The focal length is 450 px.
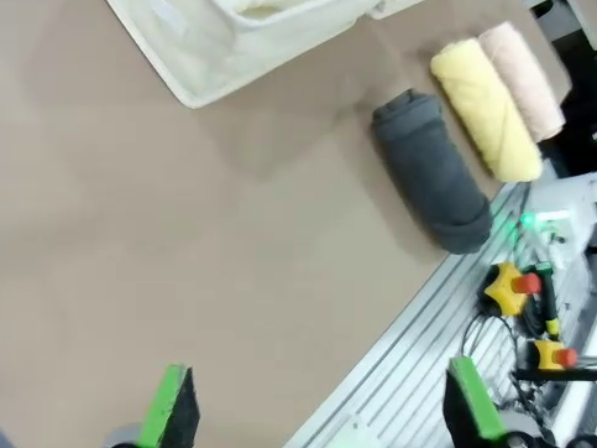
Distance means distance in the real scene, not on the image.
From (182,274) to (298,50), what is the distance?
0.271 metres

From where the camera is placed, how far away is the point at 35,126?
34.1cm

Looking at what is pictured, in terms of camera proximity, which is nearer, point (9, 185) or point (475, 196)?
point (9, 185)

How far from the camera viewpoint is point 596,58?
1.547m

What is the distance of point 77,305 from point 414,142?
0.380 metres

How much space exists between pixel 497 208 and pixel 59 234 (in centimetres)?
82.0

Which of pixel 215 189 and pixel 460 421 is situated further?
pixel 215 189

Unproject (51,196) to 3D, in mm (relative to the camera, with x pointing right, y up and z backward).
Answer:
(-209, 26, -341)

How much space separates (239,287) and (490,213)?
12.48 inches

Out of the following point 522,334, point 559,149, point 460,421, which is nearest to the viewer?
point 460,421

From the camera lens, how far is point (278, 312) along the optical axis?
42.9 cm

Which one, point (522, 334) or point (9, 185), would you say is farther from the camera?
point (522, 334)

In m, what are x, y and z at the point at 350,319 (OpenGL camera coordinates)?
(0.055, -0.102, -0.469)

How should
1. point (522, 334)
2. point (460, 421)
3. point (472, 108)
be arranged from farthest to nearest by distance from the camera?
point (522, 334) → point (472, 108) → point (460, 421)

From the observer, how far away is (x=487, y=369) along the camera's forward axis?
0.779 metres

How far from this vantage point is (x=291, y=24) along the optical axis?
352mm

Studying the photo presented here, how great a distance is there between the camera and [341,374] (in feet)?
1.482

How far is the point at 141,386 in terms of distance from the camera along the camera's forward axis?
35.1cm

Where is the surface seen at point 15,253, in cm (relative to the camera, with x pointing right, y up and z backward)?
(-23.3, -2.1, -31.8)

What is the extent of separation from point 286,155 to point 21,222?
267 millimetres

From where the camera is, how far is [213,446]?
1.214 ft

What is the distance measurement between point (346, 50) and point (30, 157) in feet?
1.273

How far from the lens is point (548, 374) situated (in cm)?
69.3
